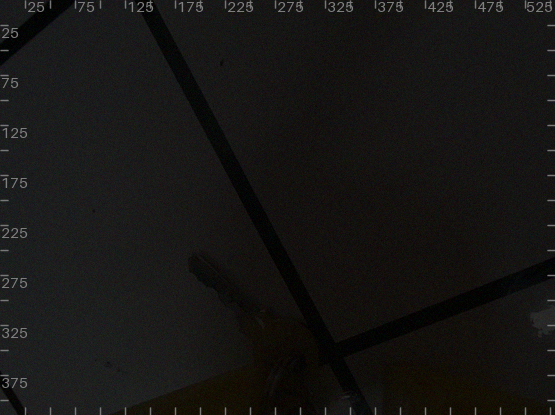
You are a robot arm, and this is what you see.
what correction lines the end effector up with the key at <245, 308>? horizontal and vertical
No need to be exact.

19 millimetres left, 16 millimetres up

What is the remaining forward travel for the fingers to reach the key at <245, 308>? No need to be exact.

8 millimetres

